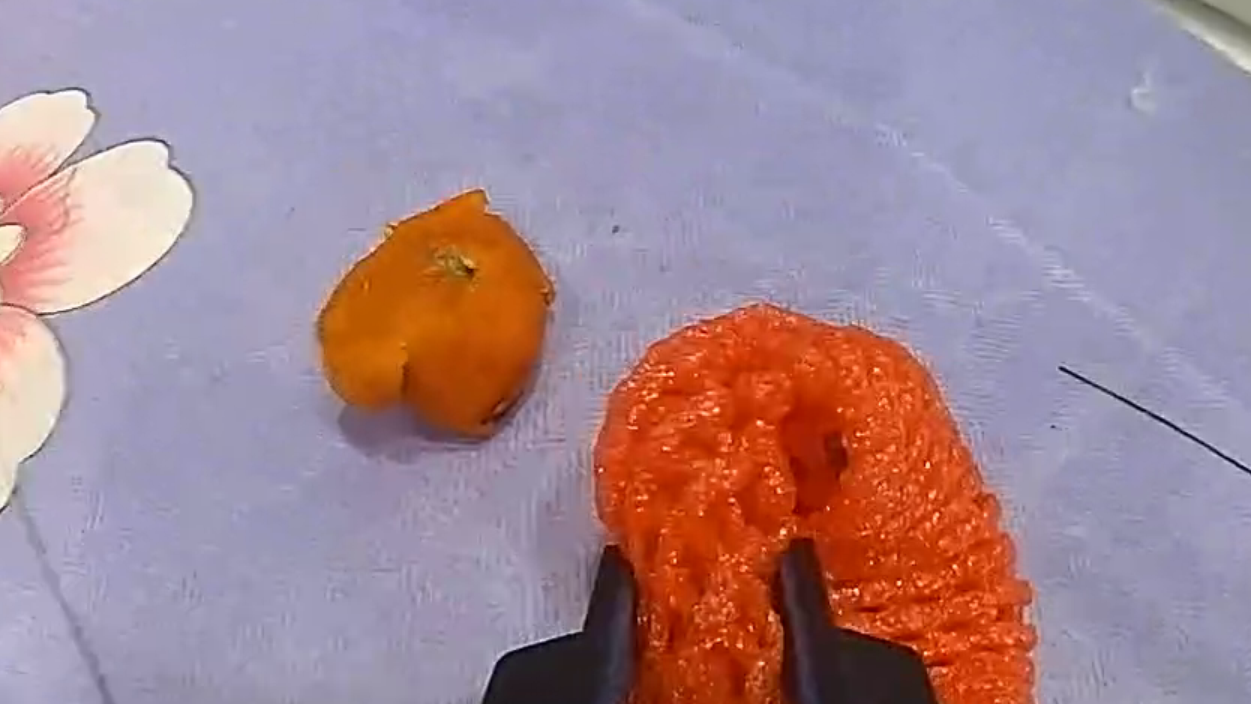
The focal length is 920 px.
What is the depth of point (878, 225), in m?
0.212
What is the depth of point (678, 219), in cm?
20.7
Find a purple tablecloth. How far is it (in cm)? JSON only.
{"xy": [708, 78], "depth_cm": 24.4}
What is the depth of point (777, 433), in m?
0.132
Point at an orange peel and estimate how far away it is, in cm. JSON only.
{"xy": [440, 318], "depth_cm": 15.4}
